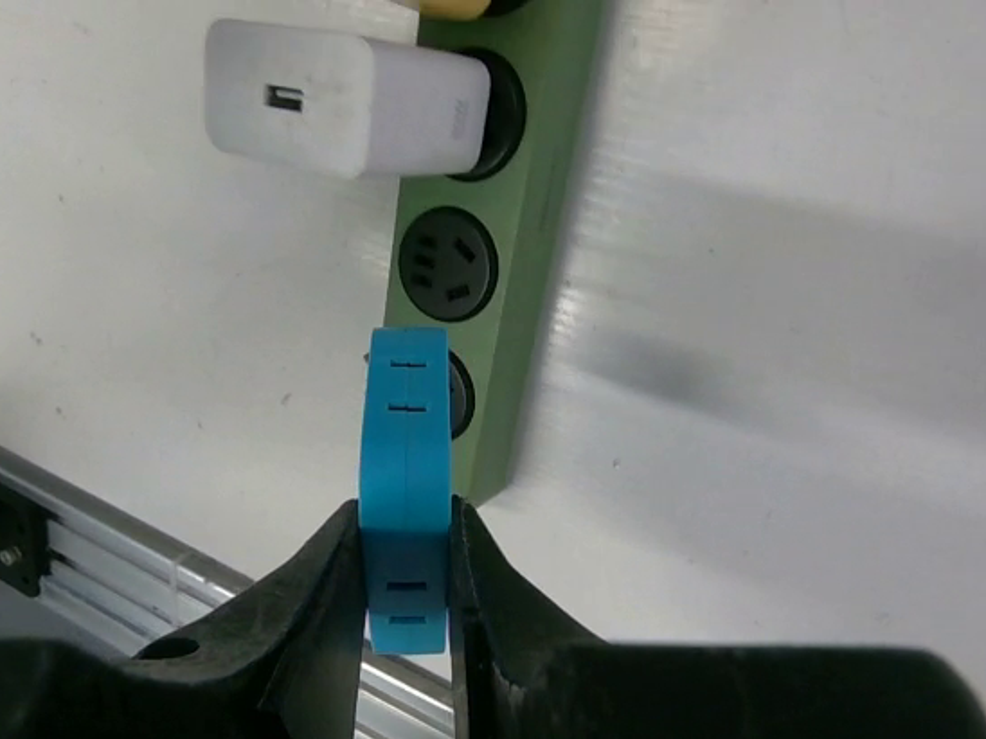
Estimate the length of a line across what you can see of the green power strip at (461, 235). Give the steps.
Physical size ≈ 5.3 cm
Edge pixels: (396, 222), (553, 254)
Apparent size = √((553 − 396)² + (254 − 222)²) = 160 px
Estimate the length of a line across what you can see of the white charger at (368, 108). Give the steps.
Physical size ≈ 7.5 cm
Edge pixels: (205, 83), (483, 126)
Apparent size = √((483 − 205)² + (126 − 83)²) = 281 px
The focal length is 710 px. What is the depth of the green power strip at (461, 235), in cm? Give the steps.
Distance = focal length × physical size ÷ apparent size = 710 × 5.3 ÷ 160 = 23.5 cm
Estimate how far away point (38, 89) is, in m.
0.317
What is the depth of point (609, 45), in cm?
21.1
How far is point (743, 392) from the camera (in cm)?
22.8
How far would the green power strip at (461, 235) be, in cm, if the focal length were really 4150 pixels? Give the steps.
Distance = focal length × physical size ÷ apparent size = 4150 × 5.3 ÷ 160 = 137.5 cm
